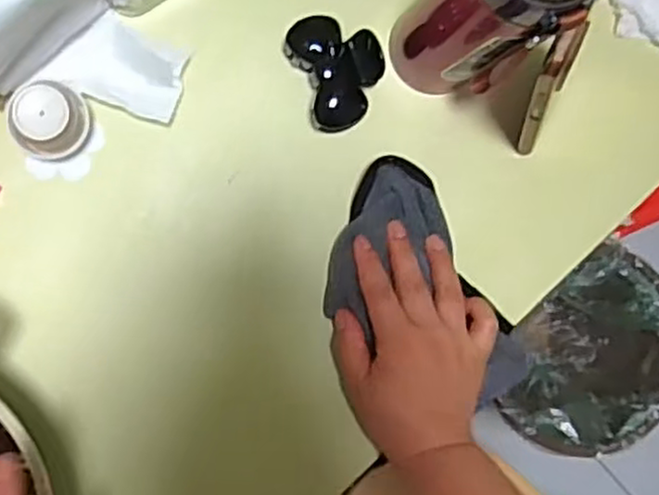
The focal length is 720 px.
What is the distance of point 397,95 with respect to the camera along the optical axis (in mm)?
539

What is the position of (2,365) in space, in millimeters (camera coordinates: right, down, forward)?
(-229, 82, 484)

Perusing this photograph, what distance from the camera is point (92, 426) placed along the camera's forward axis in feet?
1.646

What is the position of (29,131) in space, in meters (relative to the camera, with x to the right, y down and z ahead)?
(-0.193, -0.074, 0.443)

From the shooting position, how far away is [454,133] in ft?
1.809

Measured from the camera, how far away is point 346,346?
1.647 ft

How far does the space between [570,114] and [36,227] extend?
408 mm

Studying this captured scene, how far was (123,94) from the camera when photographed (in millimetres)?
488

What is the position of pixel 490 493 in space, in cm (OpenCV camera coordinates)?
(9.2, 14.4, 43.3)

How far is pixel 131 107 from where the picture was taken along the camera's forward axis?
1.600 feet

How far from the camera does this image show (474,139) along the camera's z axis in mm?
553

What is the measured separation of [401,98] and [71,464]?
35.4 centimetres

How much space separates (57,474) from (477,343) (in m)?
0.303

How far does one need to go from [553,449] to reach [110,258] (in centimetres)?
53.6

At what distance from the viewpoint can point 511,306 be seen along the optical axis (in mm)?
549

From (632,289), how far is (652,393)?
4.71 inches

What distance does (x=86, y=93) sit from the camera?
478 millimetres
